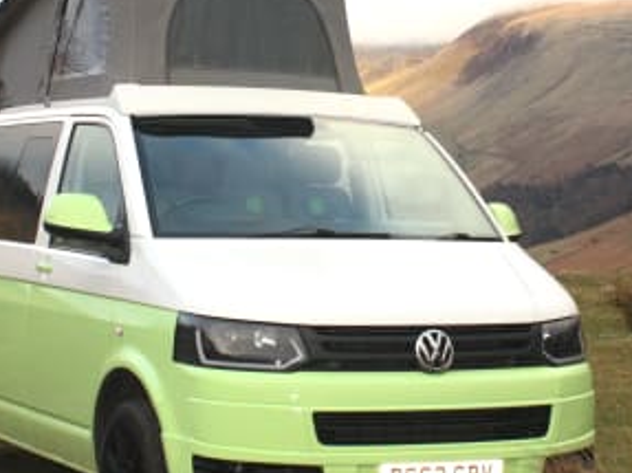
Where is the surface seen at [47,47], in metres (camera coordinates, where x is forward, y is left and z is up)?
(12.55, 2.20, 1.55)

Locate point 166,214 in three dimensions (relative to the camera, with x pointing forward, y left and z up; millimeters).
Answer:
(6765, 657, 98)

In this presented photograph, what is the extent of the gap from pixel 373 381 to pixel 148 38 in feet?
18.4

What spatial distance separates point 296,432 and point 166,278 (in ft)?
2.79

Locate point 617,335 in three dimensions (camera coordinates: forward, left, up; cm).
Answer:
(1579, -307, -100)

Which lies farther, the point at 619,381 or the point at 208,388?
the point at 619,381

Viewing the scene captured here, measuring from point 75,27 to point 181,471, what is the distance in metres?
6.54

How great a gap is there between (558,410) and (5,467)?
415 centimetres

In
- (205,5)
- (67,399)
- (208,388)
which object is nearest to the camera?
(208,388)

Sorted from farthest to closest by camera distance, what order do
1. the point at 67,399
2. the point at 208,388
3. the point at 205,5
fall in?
the point at 205,5 > the point at 67,399 > the point at 208,388

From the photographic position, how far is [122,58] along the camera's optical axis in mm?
11010

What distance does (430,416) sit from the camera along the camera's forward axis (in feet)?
19.8

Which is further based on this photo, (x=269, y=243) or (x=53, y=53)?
(x=53, y=53)

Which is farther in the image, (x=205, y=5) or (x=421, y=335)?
(x=205, y=5)

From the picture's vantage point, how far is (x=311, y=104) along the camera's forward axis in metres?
7.73

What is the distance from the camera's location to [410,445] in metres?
5.99

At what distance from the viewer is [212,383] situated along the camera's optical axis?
594 cm

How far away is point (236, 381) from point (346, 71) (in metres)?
6.01

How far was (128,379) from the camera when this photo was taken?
6.54 meters

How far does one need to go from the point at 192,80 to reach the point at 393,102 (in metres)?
3.31

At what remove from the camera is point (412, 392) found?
19.6 feet

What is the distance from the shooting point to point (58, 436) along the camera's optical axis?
23.9ft

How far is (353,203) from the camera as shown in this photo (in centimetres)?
726
